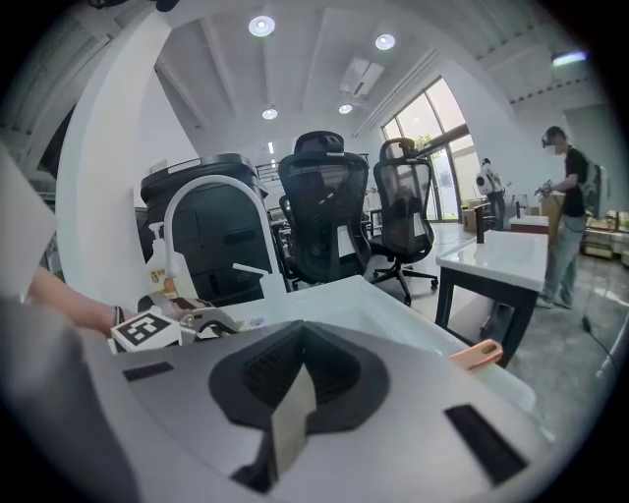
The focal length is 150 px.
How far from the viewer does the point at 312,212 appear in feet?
2.369

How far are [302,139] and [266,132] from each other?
4.834m

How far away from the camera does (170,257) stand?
0.209 m

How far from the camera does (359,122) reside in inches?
173.11

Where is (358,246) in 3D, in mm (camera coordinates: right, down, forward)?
(276, -24, 810)

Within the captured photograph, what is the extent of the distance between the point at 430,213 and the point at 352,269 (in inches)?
188.89

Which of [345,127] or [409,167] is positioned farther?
[345,127]

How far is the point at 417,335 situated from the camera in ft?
0.625

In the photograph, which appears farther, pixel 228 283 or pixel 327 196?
pixel 327 196

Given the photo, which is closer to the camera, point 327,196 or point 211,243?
point 211,243

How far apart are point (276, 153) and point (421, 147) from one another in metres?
4.669

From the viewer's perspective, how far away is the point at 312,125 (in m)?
4.177

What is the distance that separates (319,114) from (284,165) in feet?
18.213

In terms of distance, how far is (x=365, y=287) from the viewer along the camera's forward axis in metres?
0.394

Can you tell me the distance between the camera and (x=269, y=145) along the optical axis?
4.128 meters

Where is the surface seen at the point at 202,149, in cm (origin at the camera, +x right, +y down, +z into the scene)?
(-335.1, -318.4, 356.2)

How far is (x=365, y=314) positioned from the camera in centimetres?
30.9
